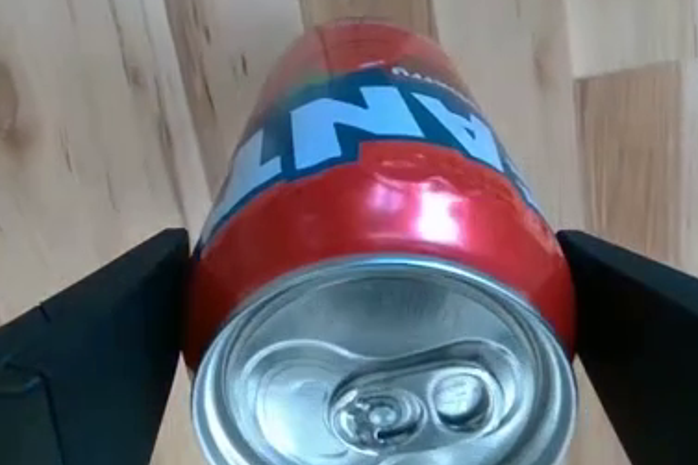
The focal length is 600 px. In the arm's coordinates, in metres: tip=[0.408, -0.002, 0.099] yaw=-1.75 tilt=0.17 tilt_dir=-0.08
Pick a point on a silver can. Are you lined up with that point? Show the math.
Silver can: at (386, 373)
Where the gripper would land: (387, 253)
Error right in the image ≈ -0.002 m
Error up in the image ≈ -0.006 m
Image right, in the arm's axes = (cos(yaw), sin(yaw)) = (cos(-1.75), sin(-1.75)) = (-0.178, -0.984)
Image up, in the arm's axes = (-sin(yaw), cos(yaw)) = (0.984, -0.178)
Move = error right × image right + error up × image up = -0.002 × (-0.178, -0.984) + (-0.006) × (0.984, -0.178) = (-0.006, 0.003) m
New position = tip + move = (0.408, -0.002) + (-0.006, 0.003) = (0.402, 0.001) m
Distance to move = √((-0.006)² + 0.003²) = 0.007 m
Lined up (within 0.02 m)? 0.007 < 0.02, so yes
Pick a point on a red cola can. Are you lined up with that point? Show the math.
Red cola can: at (382, 289)
Where the gripper would land: (387, 253)
Error right in the image ≈ -0.003 m
Error up in the image ≈ 0.007 m, ignoring height (the point only appears below the landing spot because of the viewpoint)
Image right, in the arm's axes = (cos(yaw), sin(yaw)) = (cos(-1.75), sin(-1.75)) = (-0.178, -0.984)
Image up, in the arm's axes = (-sin(yaw), cos(yaw)) = (0.984, -0.178)
Move = error right × image right + error up × image up = -0.003 × (-0.178, -0.984) + 0.007 × (0.984, -0.178) = (0.007, 0.002) m
New position = tip + move = (0.408, -0.002) + (0.007, 0.002) = (0.415, 0.000) m
Distance to move = √(0.007² + 0.002²) = 0.007 m
Lined up (within 0.02 m)? 0.007 < 0.02, so yes
